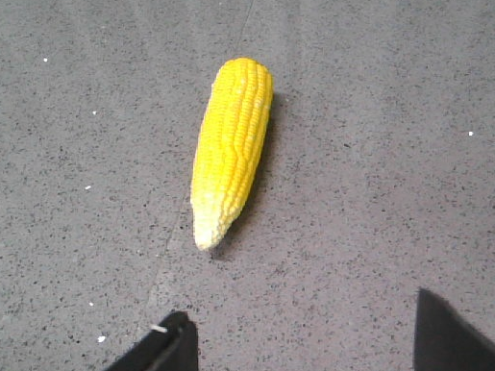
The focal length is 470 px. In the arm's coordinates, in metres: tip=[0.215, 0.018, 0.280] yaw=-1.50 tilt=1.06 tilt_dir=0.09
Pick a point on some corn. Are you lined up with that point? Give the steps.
Corn: pixel (231, 139)
Where the gripper would land, going straight down: below the picture
Error right in the picture ≈ -0.059 m
Error up in the picture ≈ 0.215 m
Picture right, in the arm's axes = (cos(yaw), sin(yaw)) = (cos(-1.50), sin(-1.50)) = (0.071, -0.997)
Picture up, in the arm's axes = (-sin(yaw), cos(yaw)) = (0.997, 0.071)
Move = error right × picture right + error up × picture up = -0.059 × (0.071, -0.997) + 0.215 × (0.997, 0.071) = (0.210, 0.074) m
Target = tip + move = (0.215, 0.018) + (0.210, 0.074) = (0.425, 0.092) m
Length of the move = √(0.210² + 0.074²) = 0.223 m
Lined up (within 0.02 m)? 0.223 ≥ 0.02, so no
